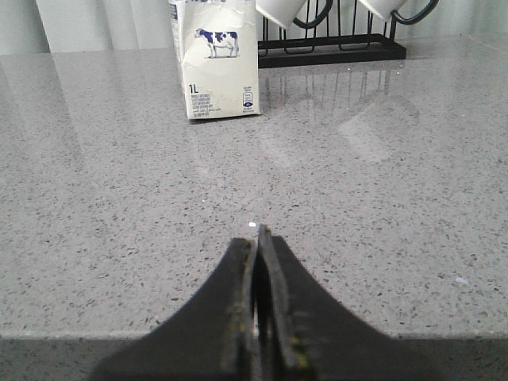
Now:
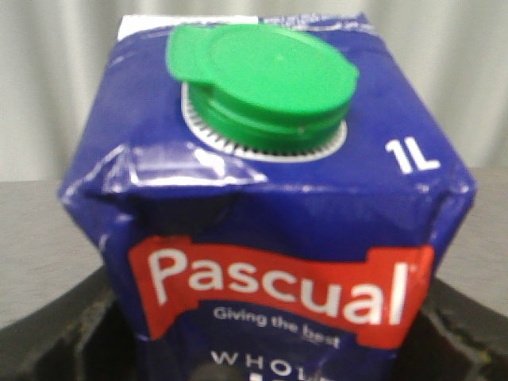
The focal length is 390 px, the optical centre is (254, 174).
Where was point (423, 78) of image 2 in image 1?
out of view
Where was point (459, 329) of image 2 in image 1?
on the gripper
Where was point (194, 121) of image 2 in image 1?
out of view
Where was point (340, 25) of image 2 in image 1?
out of view
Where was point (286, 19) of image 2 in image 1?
out of view
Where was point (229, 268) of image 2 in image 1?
out of view
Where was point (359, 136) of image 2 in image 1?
out of view
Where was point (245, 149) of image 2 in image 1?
out of view
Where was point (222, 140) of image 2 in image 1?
out of view
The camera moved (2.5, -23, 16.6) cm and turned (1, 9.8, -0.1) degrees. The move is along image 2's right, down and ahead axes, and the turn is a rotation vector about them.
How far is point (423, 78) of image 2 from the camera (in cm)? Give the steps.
Same point in image 1: out of view, so can't triangulate
Depth by eye ≈ 54.8 cm
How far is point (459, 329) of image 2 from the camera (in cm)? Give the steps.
Same point in image 1: it moves with the camera, so can't triangulate
Depth by eye ≈ 6.4 cm
